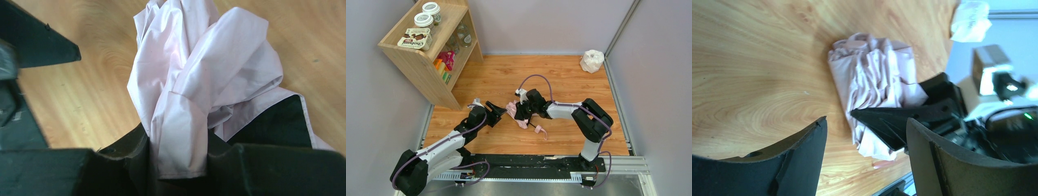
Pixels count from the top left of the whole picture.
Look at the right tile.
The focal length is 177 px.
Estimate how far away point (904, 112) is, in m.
0.204
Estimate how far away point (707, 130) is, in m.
0.129
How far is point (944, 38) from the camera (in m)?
0.624
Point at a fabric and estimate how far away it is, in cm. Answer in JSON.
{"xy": [871, 77], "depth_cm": 19.8}
